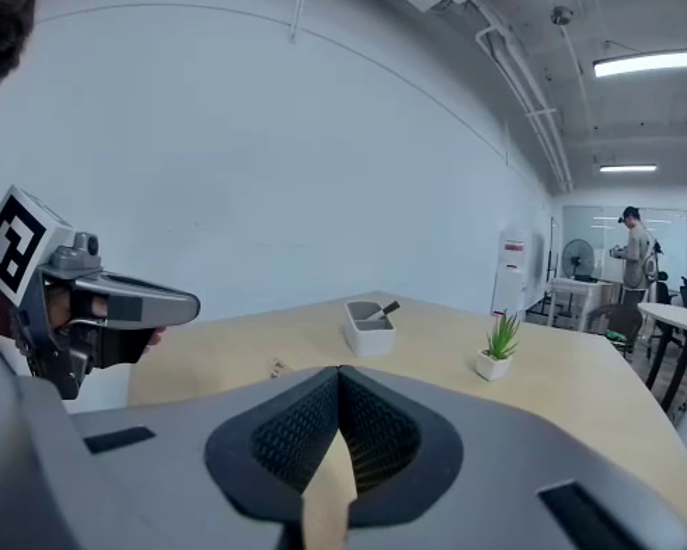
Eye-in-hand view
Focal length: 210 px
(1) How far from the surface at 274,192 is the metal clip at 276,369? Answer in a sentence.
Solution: The Euclidean distance from the metal clip at 276,369 to the surface at 274,192 measures 70.6 cm.
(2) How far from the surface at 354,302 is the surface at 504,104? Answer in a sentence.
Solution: The Euclidean distance from the surface at 504,104 to the surface at 354,302 measures 362.2 cm.
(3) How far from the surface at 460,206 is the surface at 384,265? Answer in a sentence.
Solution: The Euclidean distance from the surface at 384,265 to the surface at 460,206 measures 94.3 cm.
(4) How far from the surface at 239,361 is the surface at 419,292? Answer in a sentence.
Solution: The Euclidean distance from the surface at 419,292 to the surface at 239,361 measures 123.8 cm.
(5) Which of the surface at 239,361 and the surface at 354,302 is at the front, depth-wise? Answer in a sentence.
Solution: Weighing the surface at 239,361 against the surface at 354,302 for camera distance, the nearer is the surface at 239,361.
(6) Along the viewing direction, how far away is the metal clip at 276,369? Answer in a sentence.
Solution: The metal clip at 276,369 has a depth from the camera of 37.1 cm.
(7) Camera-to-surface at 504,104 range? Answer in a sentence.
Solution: The estimated depth of the surface at 504,104 from the camera is 202.0 cm.
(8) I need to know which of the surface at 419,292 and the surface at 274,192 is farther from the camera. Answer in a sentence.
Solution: When the surface at 419,292 and the surface at 274,192 are compared by camera distance, the farther is the surface at 419,292.
